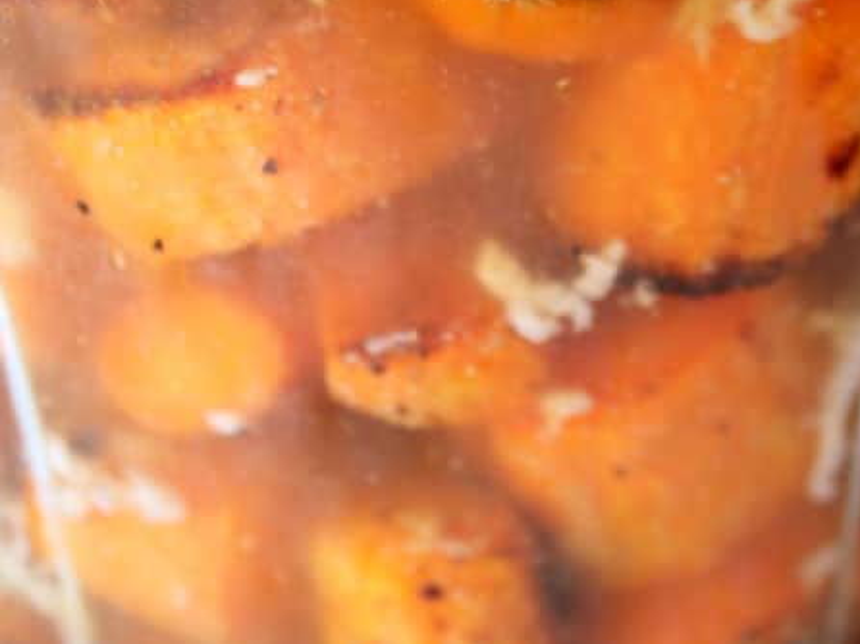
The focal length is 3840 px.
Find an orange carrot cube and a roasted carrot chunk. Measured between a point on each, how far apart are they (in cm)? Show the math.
Orange carrot cube: at (436, 631), depth ≈ 36.5 cm
Roasted carrot chunk: at (272, 134), depth ≈ 32.7 cm
Offset in the image plane ≈ 4.7 cm
Depth offset = 36.5 - 32.7 = 3.8 cm
Distance = √(offset in the image plane² + depth offset²) = √(4.7² + 3.8²) = 6.0 cm
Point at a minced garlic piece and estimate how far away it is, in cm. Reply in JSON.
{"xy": [546, 292], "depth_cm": 33.9}
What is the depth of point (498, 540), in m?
0.357
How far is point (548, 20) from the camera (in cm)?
32.3
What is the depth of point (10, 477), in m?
0.366
